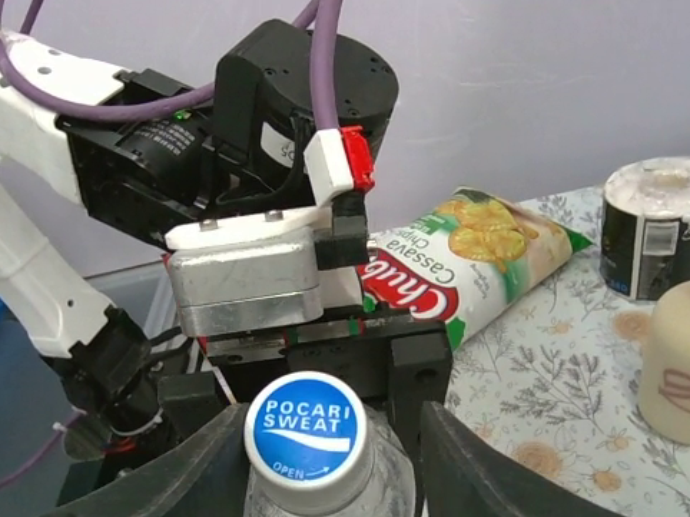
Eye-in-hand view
Assuming x increases rightward, does the chips bag at (460, 265) have a smaller x-coordinate than the image's centre pixel?
No

Compared with panning right, does panning the camera left carry more or less chance of the chips bag at (460, 265) blocking the middle of the view?
Less

